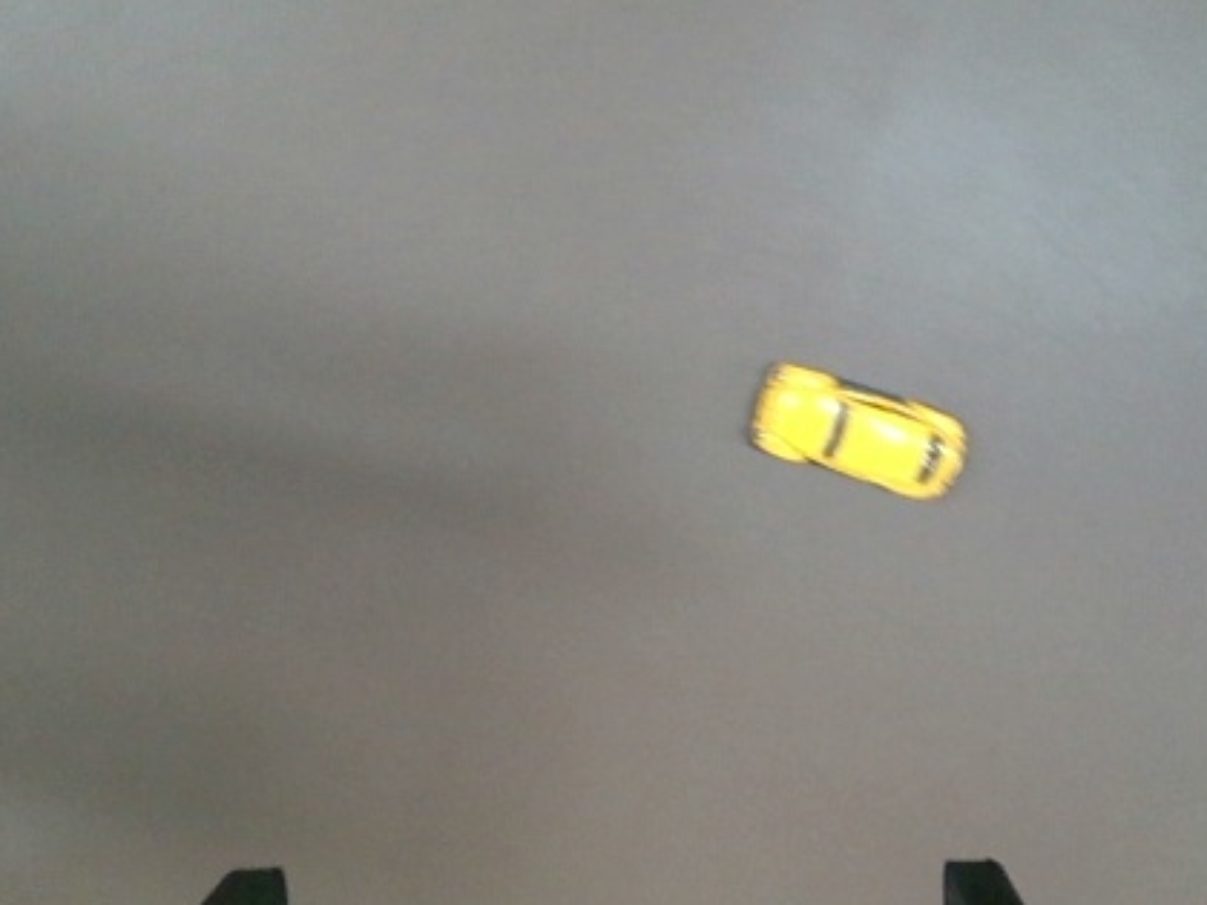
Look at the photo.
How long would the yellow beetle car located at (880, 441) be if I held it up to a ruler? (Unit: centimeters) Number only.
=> 11.3
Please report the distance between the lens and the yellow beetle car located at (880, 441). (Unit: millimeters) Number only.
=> 556
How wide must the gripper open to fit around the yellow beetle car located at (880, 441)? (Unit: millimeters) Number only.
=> 43
